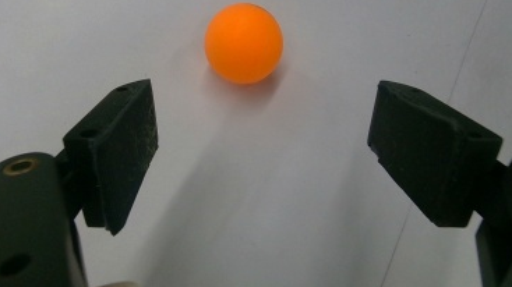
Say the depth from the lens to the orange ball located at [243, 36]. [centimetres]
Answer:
About 13.7 cm.
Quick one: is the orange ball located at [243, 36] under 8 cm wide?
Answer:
Yes.
